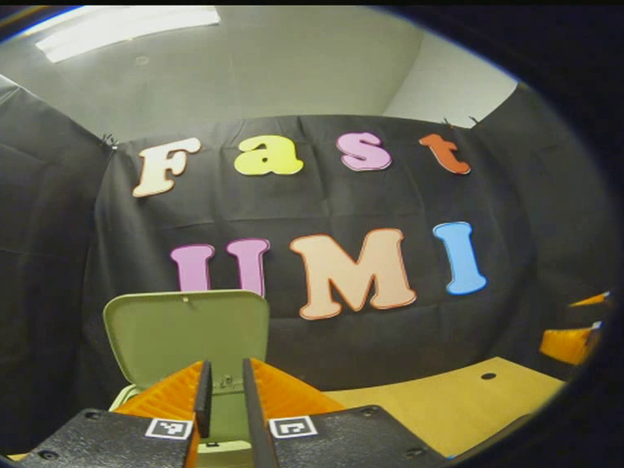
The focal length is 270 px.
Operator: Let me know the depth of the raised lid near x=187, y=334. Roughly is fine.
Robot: about 27 centimeters
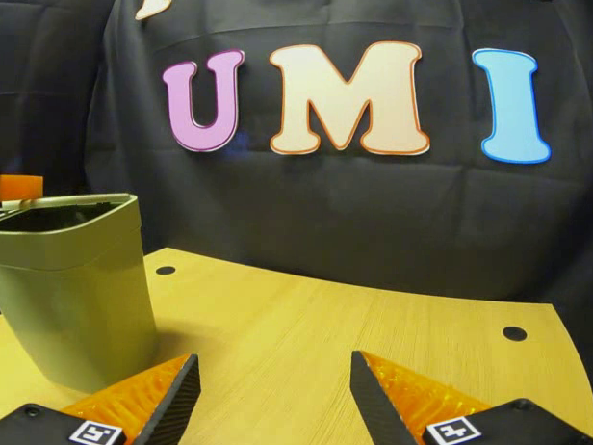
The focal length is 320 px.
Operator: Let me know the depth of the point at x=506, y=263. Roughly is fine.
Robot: about 59 centimeters
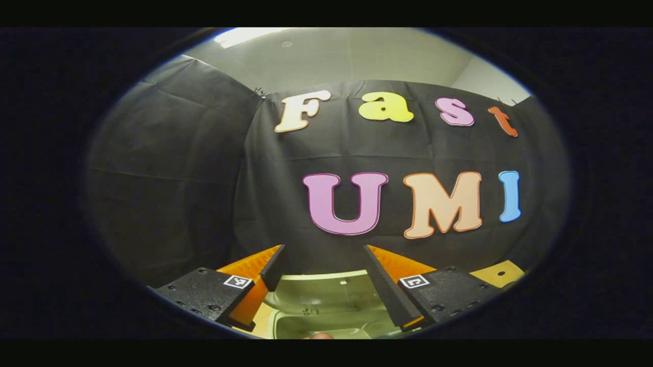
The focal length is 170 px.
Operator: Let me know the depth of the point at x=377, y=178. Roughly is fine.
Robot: about 54 centimeters
